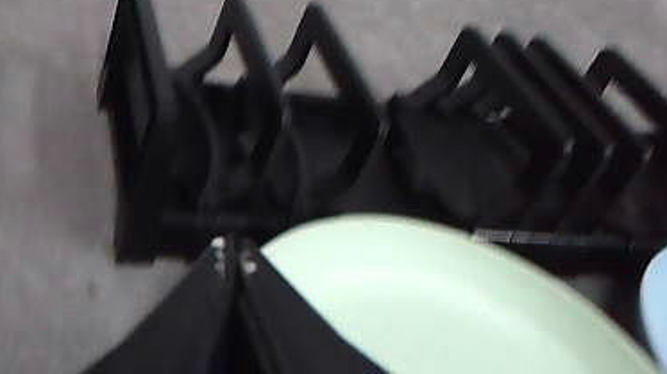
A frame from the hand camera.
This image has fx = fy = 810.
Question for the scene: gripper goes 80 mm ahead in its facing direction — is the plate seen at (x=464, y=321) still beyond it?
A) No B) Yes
B
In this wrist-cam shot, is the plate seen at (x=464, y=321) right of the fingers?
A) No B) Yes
B
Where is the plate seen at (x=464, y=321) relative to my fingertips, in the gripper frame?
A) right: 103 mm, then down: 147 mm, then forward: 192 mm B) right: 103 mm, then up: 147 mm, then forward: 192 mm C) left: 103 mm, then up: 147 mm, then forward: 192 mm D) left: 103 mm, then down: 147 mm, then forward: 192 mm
A
